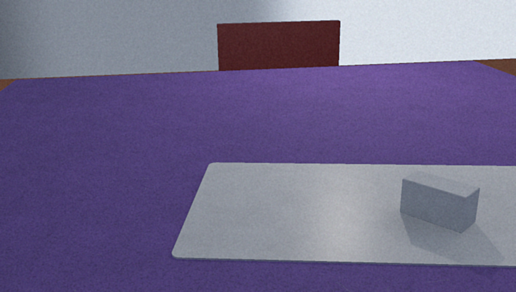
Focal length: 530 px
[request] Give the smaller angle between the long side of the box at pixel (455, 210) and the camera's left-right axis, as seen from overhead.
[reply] 44 degrees
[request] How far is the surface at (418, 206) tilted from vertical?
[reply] 0 degrees
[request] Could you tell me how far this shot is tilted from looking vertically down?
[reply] 70 degrees
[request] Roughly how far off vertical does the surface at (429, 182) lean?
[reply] 89 degrees
